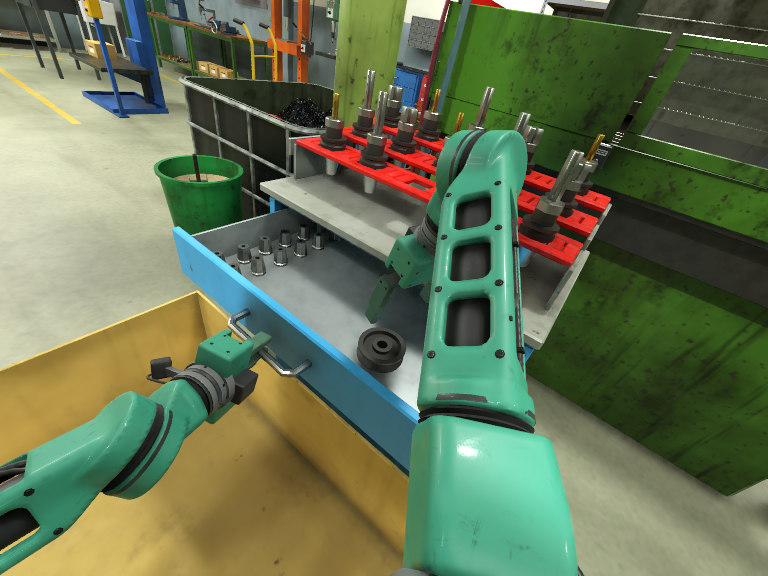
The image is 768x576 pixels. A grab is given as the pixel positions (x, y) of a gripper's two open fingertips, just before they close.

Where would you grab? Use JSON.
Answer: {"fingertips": [[266, 260], [295, 263]]}

